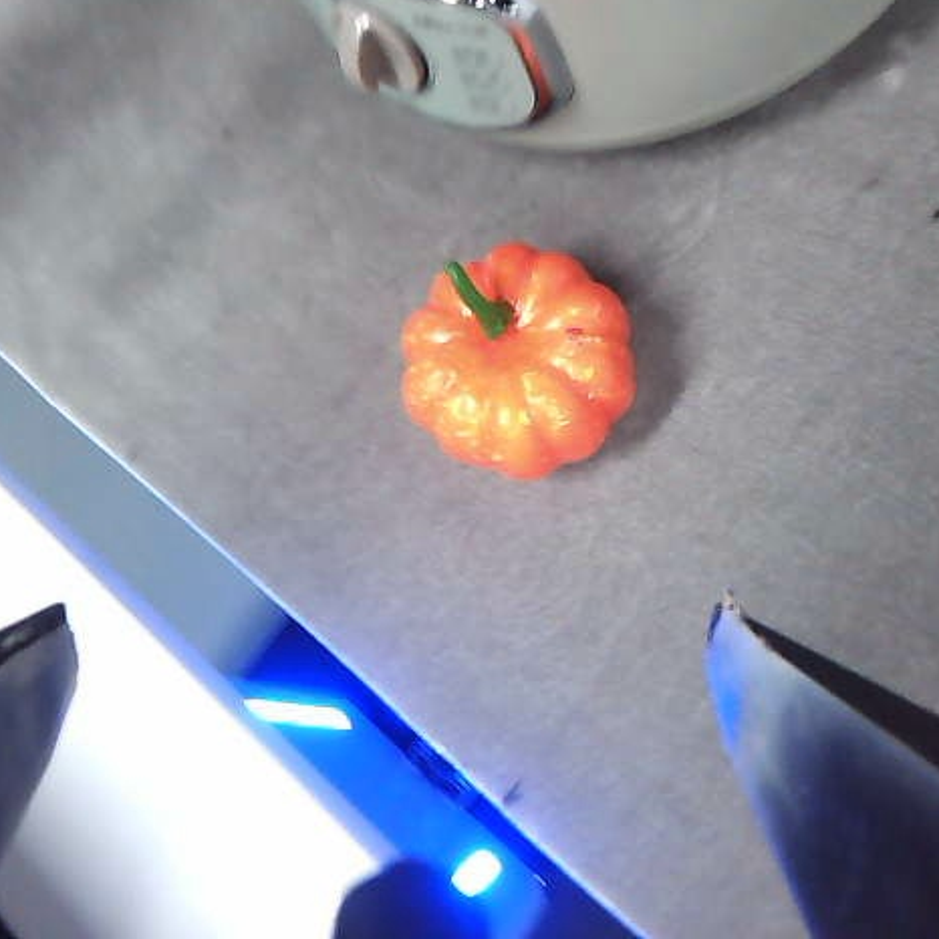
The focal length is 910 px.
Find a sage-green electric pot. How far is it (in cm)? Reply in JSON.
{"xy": [684, 43], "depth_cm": 27.6}
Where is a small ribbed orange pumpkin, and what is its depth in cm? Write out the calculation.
Location: (516, 359)
Endpoints: (450, 455), (585, 271)
Size in pixels = √((585 − 450)² + (455 − 271)²) = 228 px
Real size ≈ 7.7 cm
Depth = focal length × real size ÷ size in pixels = 910 × 7.7 ÷ 228 = 30.7 cm
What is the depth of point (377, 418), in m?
0.37
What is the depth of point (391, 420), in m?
0.37
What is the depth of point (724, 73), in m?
0.29
